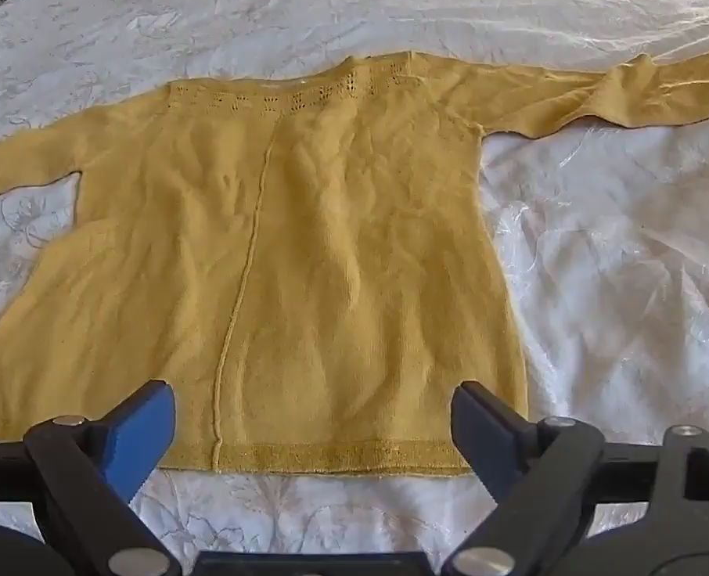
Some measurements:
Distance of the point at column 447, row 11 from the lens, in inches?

roughly 28.9 in

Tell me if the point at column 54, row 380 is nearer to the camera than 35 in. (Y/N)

Y

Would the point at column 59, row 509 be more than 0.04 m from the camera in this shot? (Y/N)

Y

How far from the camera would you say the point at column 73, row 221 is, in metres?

roughly 0.519 m

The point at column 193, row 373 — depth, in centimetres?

roughly 36.8 cm

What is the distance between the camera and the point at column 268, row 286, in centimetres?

roughly 41.2 cm

